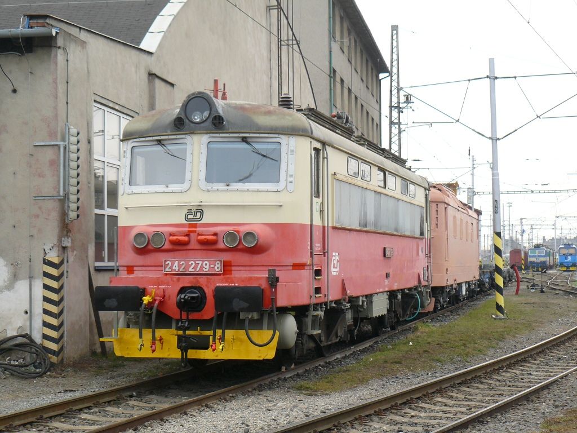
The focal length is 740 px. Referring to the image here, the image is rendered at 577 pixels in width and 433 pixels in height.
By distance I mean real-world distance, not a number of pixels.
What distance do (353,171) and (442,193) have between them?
9506 millimetres

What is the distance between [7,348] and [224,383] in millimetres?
3193

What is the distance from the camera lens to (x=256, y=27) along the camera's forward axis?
20875 mm

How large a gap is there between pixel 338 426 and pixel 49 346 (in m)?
5.13

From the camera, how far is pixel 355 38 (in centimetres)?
3750

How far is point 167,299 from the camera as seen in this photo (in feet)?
29.3

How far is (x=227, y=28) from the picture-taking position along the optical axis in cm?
1852

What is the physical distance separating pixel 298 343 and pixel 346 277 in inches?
52.9

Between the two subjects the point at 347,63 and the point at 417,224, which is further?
the point at 347,63

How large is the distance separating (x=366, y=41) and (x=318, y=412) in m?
33.3

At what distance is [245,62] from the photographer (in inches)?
780

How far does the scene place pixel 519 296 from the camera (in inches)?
1094

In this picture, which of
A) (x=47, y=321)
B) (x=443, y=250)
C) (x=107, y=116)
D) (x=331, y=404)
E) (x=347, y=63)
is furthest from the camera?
(x=347, y=63)

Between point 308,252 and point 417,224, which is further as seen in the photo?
point 417,224

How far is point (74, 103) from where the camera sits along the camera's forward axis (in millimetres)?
11297

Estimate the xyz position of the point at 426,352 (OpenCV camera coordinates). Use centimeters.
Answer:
(227, 224, 1220)

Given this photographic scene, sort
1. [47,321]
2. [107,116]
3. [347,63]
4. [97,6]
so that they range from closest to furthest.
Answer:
1. [47,321]
2. [107,116]
3. [97,6]
4. [347,63]

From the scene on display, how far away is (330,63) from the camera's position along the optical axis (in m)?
31.0

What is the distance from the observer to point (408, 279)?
14945 mm

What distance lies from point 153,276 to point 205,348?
1.12 m

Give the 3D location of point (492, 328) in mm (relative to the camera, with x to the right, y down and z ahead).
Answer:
(4383, 2400, 15930)

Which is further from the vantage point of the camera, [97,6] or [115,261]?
[97,6]

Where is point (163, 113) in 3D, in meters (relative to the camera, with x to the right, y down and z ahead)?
(-1.64, -1.35, 9.72)
